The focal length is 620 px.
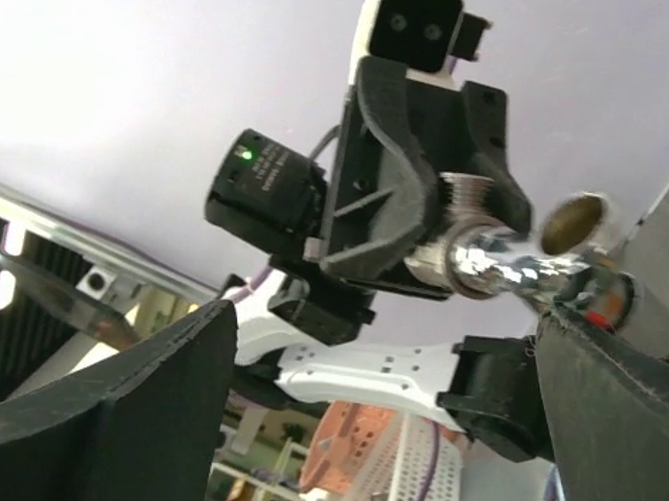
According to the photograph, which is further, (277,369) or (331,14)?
(331,14)

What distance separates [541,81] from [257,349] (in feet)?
1.402

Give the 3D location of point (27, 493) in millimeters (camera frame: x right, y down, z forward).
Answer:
(-33, 26, 71)

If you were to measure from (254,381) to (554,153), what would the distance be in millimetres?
427

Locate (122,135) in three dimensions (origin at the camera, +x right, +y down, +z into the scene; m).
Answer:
(-0.272, -0.150, 0.824)

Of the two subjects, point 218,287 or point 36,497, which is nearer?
point 36,497

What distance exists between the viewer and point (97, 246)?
0.894 meters

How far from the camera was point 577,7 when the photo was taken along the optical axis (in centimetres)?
63.0

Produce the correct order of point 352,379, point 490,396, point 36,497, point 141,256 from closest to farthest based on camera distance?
point 36,497 → point 490,396 → point 352,379 → point 141,256

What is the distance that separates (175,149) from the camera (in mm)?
815

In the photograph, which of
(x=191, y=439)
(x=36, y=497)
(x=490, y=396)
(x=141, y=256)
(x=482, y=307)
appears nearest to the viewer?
(x=36, y=497)

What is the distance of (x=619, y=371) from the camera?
0.095m

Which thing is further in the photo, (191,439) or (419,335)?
(419,335)

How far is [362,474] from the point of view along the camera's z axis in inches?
37.64

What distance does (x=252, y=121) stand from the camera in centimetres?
77.1

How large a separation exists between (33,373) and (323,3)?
4964 mm

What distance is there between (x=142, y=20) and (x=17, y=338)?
4.409 m

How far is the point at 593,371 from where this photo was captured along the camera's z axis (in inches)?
4.09

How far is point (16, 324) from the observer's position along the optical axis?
4452mm

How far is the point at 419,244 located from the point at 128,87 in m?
0.684

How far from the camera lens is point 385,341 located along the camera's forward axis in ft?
2.884

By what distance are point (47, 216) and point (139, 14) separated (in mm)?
329

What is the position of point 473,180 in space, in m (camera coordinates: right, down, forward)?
(0.046, -0.023, 0.196)
